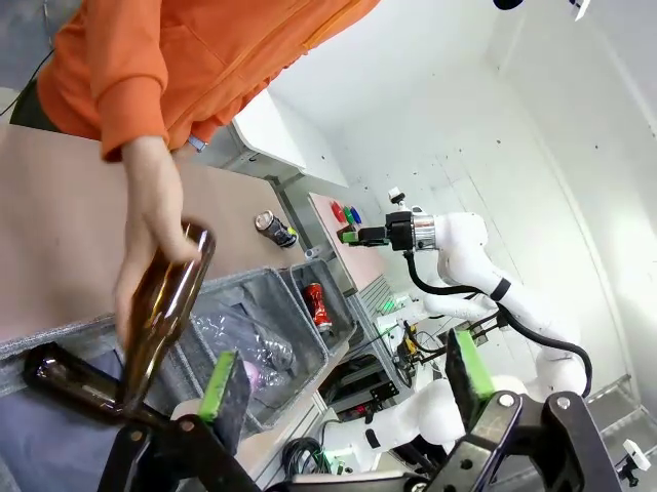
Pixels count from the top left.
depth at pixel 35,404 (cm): 27
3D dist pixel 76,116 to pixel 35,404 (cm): 49
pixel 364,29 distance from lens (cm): 196
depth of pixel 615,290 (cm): 281
